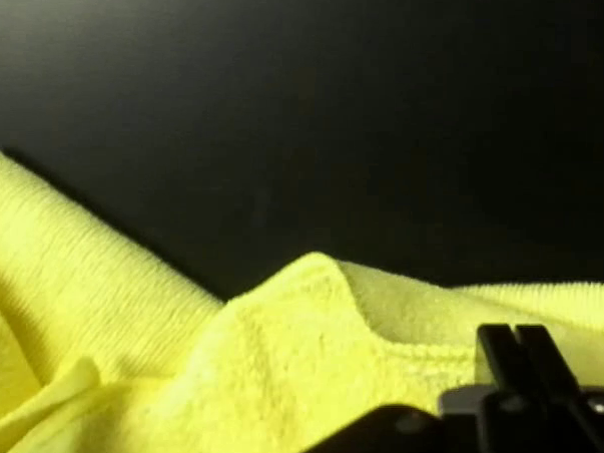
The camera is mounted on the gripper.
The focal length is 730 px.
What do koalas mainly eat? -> Eucalyptus leaves
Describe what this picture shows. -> A crumpled yellow cloth lies on a smooth black surface, with part of a dark gripper at the lower right.
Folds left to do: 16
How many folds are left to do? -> There are 16 folds left to do.
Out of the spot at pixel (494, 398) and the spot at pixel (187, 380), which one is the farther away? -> the spot at pixel (187, 380)
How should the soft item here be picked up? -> Pinch a raised fold firmly and lift it slowly.
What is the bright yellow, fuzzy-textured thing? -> It is a piece of cloth, possibly a towel.
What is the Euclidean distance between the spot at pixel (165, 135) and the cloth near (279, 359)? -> about 8.6 centimeters
